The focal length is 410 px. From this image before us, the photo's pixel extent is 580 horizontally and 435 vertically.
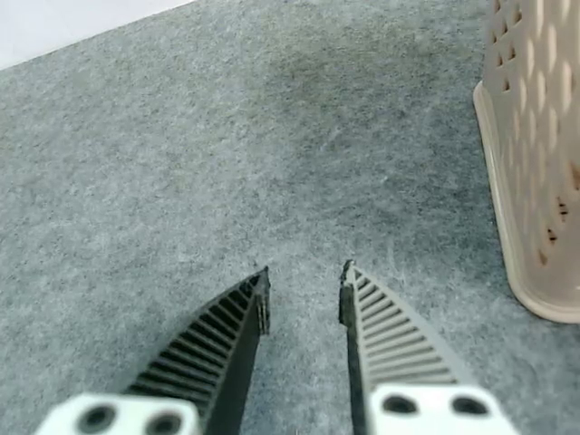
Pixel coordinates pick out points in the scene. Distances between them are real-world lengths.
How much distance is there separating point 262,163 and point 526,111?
5.74 inches

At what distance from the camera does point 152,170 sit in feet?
0.911

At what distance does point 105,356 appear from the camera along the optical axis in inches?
8.26

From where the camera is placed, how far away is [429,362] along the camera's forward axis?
87 mm

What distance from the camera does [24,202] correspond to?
0.982 feet

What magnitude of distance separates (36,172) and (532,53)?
12.95 inches

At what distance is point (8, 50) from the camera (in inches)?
16.72

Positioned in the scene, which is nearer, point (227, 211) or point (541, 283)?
point (541, 283)

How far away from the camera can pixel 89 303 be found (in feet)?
0.761

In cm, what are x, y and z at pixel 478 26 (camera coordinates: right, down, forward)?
(12.0, -12.1, 26.1)

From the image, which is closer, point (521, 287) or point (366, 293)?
point (366, 293)

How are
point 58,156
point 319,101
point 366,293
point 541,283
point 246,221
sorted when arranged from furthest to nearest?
point 58,156 > point 319,101 > point 246,221 > point 541,283 > point 366,293

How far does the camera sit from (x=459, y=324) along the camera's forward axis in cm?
16.9

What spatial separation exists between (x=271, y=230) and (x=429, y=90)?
12.6cm

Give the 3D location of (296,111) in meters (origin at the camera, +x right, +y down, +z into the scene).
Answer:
(0.005, -0.069, 0.268)

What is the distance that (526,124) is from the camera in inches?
5.79

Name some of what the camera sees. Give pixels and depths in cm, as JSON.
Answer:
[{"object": "basket wall", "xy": [534, 180], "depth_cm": 14.5}]

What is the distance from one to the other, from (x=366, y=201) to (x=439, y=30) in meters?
0.140
